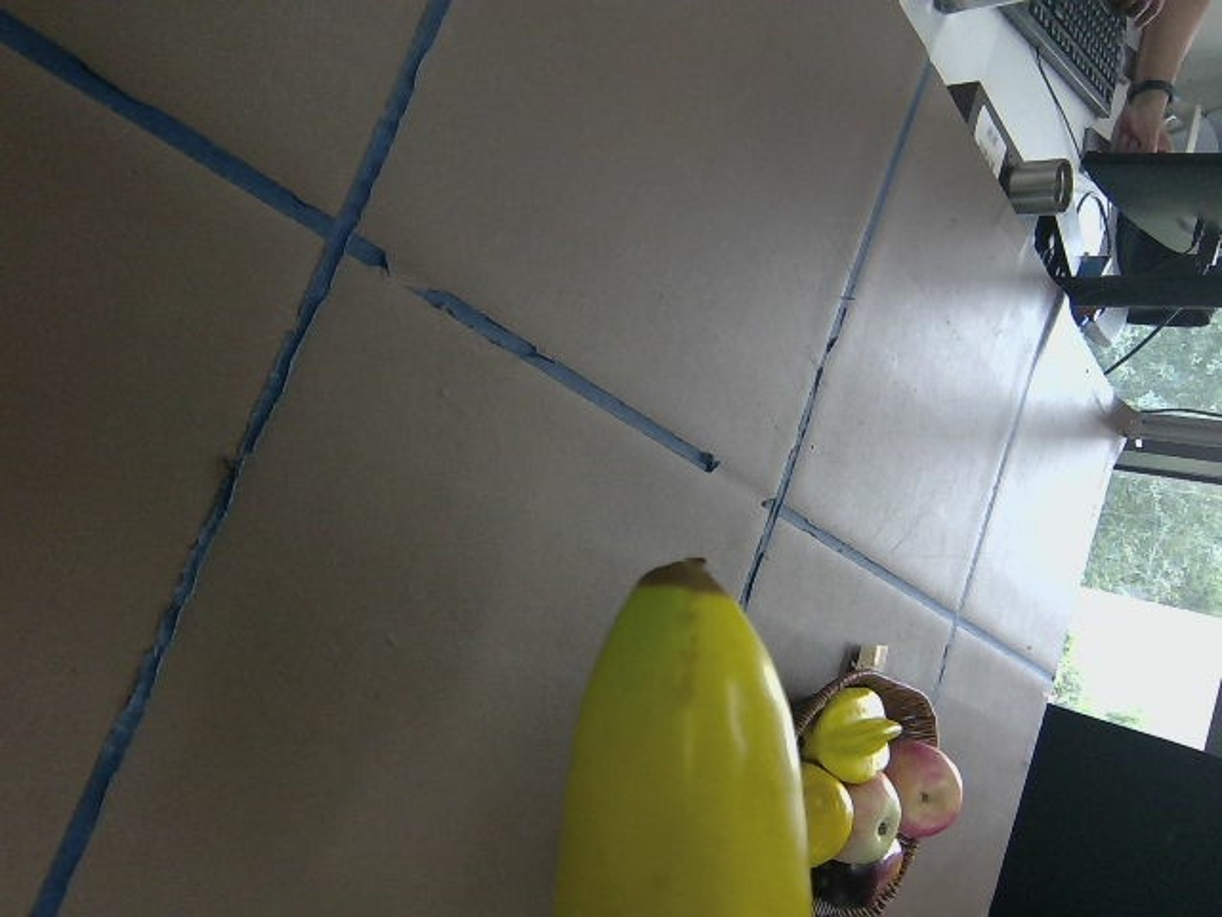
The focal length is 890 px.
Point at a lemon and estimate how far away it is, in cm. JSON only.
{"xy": [829, 803], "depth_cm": 65.8}
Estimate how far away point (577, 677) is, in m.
0.543
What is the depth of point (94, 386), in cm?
33.0
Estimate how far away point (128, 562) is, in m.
0.348
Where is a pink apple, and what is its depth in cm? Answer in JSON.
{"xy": [927, 778], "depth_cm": 78.4}
